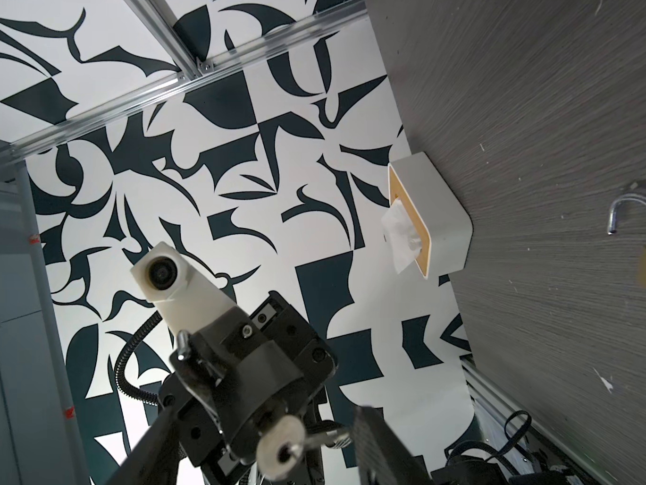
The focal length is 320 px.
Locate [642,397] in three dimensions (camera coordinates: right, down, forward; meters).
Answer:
(0.245, 0.113, 0.297)

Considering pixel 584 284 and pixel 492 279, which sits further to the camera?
pixel 492 279

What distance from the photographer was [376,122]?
2.412 feet

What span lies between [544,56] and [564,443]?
0.399 m

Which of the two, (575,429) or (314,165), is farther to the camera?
(314,165)

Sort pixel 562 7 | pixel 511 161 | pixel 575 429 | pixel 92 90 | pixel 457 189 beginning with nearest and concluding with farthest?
pixel 562 7 < pixel 511 161 < pixel 575 429 < pixel 457 189 < pixel 92 90

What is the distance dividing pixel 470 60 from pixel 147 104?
27.93 inches

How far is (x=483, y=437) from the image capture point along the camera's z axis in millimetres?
704

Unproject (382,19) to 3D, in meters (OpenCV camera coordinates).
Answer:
(0.101, -0.378, 0.601)

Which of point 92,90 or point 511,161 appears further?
point 92,90

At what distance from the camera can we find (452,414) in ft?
2.354

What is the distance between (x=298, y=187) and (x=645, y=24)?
56.9 cm

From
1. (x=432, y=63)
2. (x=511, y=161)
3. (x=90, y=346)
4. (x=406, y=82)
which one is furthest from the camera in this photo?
(x=90, y=346)

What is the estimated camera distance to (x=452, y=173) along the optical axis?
1.666 feet

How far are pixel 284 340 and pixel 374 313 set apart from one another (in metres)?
0.549

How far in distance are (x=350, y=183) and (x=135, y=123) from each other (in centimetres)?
55.7

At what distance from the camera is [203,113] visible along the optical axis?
0.738 meters

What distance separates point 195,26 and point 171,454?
28.97 inches

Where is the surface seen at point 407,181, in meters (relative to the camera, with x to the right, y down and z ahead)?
(0.133, -0.094, 0.554)

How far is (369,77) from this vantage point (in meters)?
0.737

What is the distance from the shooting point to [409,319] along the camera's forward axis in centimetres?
72.4

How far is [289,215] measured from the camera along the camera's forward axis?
72.9cm

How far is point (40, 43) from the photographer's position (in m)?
0.496
